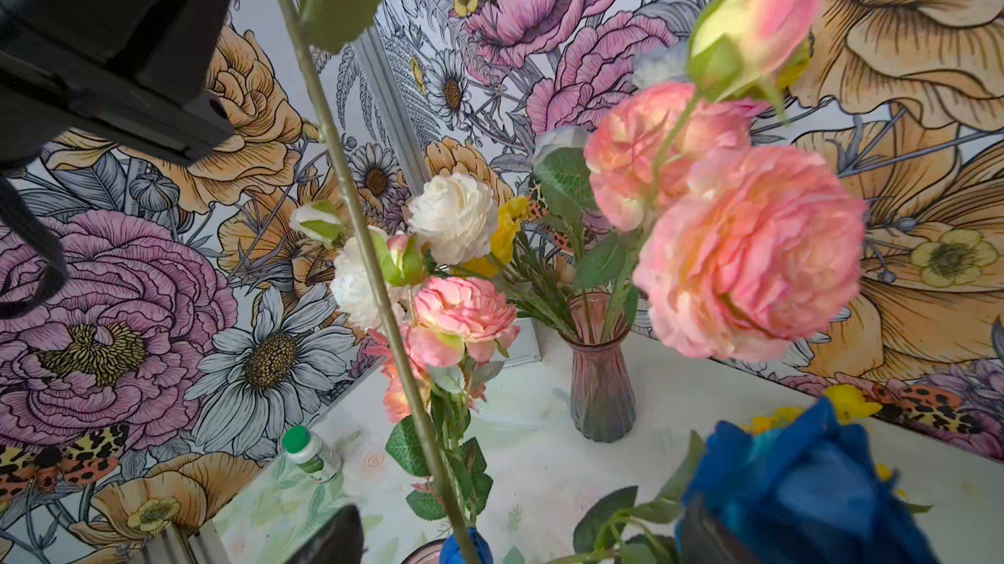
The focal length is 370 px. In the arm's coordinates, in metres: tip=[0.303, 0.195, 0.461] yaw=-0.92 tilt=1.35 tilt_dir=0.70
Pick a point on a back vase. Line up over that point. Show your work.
Back vase: at (601, 374)
Where the gripper would land: below the image
Offset right in the image: about 0.044 m
Offset up in the image: about 0.299 m
Image right, in the arm's axes = (cos(yaw), sin(yaw)) = (cos(-0.92), sin(-0.92)) = (0.606, -0.796)
Image up, in the arm's axes = (-sin(yaw), cos(yaw)) = (0.796, 0.606)
Move = offset right * image right + offset up * image up = 0.044 * (0.606, -0.796) + 0.299 * (0.796, 0.606) = (0.265, 0.146) m
Target = tip + move = (0.303, 0.195) + (0.265, 0.146) = (0.568, 0.341) m
Distance to move = sqrt(0.265^2 + 0.146^2) = 0.303 m
Lined up to begin with (within 0.02 m)? 0.303 >= 0.02, so no
